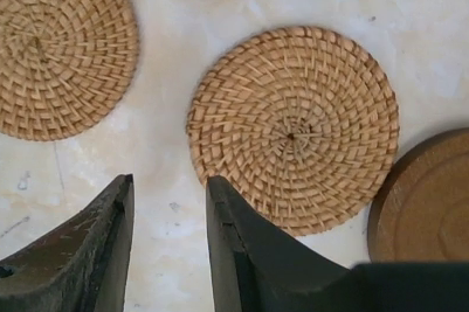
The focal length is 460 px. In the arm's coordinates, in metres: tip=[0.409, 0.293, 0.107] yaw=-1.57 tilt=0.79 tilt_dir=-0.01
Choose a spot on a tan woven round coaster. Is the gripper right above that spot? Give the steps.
Tan woven round coaster: at (291, 119)
Where the gripper would land: (169, 144)
Gap right in the picture ≈ 0.060 m
Gap up in the picture ≈ 0.014 m
Picture right, in the arm's axes = (cos(yaw), sin(yaw)) = (cos(-1.57), sin(-1.57)) = (0.001, -1.000)
Picture up, in the arm's axes = (-sin(yaw), cos(yaw)) = (1.000, 0.001)
Move = gap right · picture right + gap up · picture up = 0.060 · (0.001, -1.000) + 0.014 · (1.000, 0.001) = (0.014, -0.060) m
Target = tip + move = (0.409, 0.293) + (0.014, -0.060) = (0.423, 0.233) m
Length of the move = √(0.014² + (-0.060)²) = 0.062 m
Lined up (within 0.02 m)? 0.062 ≥ 0.02, so no
